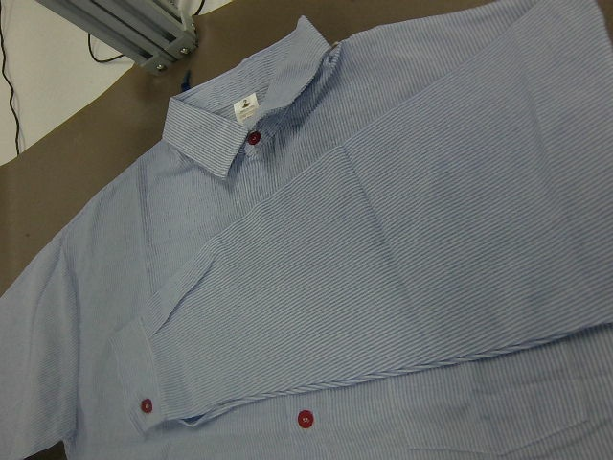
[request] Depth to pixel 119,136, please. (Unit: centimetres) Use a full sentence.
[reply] The depth of pixel 119,136 is 49.1 cm.
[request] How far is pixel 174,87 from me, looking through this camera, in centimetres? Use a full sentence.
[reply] From where the picture was taken, pixel 174,87 is about 46.1 cm away.
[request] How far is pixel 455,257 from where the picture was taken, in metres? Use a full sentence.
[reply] Pixel 455,257 sits 0.304 m from the camera.
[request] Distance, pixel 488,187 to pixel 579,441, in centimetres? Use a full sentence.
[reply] Measured in 3D, the distance from pixel 488,187 to pixel 579,441 is 16.3 cm.
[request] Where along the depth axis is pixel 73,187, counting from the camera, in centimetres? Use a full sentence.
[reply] Pixel 73,187 appears at a camera distance of 51.4 cm.
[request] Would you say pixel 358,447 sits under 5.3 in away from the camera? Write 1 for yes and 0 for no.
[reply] 0
